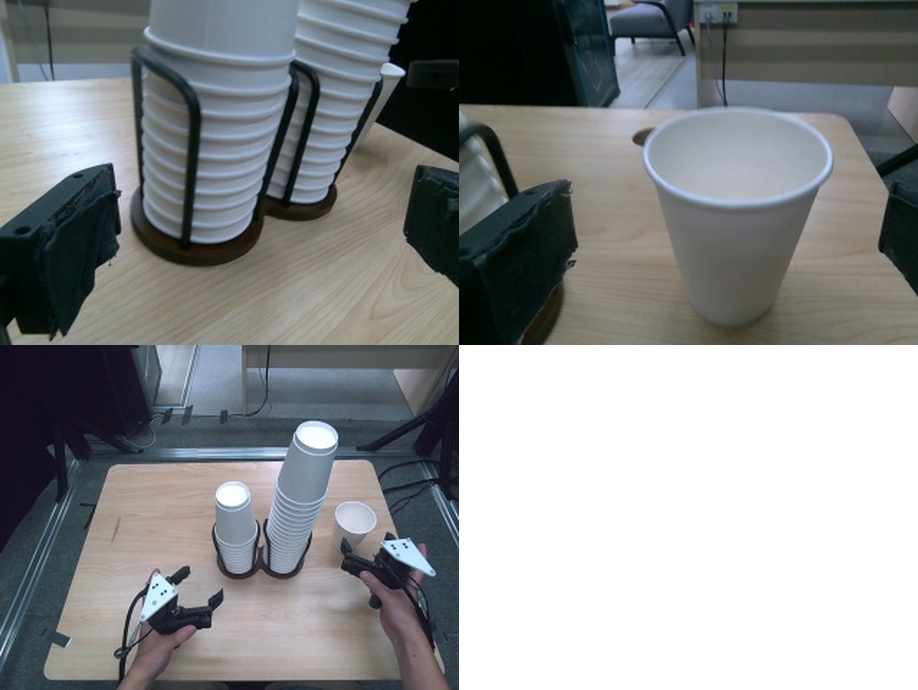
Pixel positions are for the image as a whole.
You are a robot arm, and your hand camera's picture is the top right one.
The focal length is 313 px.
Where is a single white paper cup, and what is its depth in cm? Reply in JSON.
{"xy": [739, 216], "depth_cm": 11.9}
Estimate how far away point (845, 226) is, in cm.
25.5
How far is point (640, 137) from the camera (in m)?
0.39
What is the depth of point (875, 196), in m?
0.28
